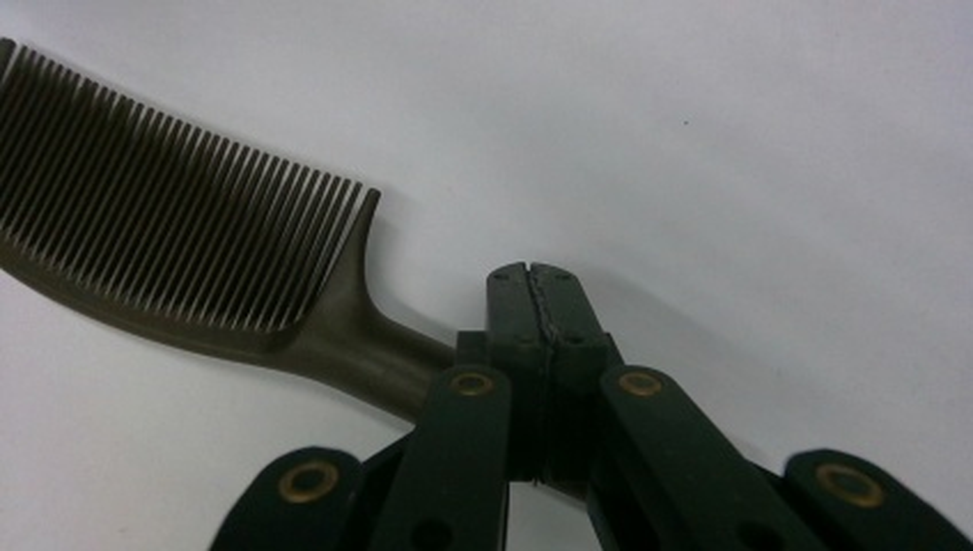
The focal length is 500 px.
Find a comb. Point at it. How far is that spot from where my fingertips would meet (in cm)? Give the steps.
Where the fingertips would meet: pixel (524, 313), depth ≈ 11.2 cm
Comb: pixel (187, 235), depth ≈ 11.2 cm
Ahead = object depth - fingertip depth = 11.2 - 11.2 = 0.0 cm
Right of the fingertips ≈ -7.6 cm
Down from the fingertips ≈ -1.7 cm
Straight-line distance = √(ahead² + right² + down²) = √(0.0² + (-7.6)² + (-1.7)²) = 7.8 cm
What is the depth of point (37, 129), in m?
0.126
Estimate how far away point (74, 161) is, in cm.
12.5
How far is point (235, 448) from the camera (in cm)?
12.0
